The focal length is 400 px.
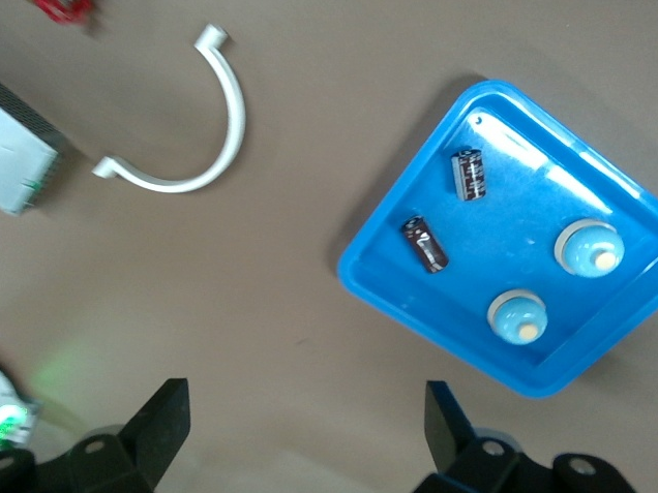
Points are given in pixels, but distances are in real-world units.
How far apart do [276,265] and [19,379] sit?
1.408 ft

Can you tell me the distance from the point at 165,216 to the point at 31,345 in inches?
11.48

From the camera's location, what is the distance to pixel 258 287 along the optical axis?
498mm

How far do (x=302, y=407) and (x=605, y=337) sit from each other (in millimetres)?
399

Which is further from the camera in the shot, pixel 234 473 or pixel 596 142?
pixel 234 473

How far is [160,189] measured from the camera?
0.426 meters

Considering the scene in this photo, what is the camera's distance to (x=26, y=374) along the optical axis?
57.1 centimetres

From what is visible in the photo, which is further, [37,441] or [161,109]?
[37,441]

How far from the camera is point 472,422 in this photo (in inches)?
22.35

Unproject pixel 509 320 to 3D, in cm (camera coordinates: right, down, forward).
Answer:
(20.9, 8.6, 46.1)

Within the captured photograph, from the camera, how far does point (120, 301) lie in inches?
20.25

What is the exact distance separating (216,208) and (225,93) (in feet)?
0.409

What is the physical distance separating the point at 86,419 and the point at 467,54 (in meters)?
0.703

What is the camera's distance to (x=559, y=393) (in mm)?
541

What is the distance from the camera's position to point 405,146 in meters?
0.422

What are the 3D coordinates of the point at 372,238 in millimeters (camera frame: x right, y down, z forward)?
(50, -9, 460)

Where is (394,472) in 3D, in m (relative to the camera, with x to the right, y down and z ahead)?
(0.102, 0.353, 0.615)

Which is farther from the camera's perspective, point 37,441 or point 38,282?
point 37,441

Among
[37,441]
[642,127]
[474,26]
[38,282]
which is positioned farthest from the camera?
[37,441]

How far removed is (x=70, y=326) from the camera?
1.751ft

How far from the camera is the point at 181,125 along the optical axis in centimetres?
42.4

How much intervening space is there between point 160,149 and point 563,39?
41.8 centimetres

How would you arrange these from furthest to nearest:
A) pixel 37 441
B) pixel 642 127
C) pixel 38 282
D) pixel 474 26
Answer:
pixel 37 441, pixel 38 282, pixel 642 127, pixel 474 26
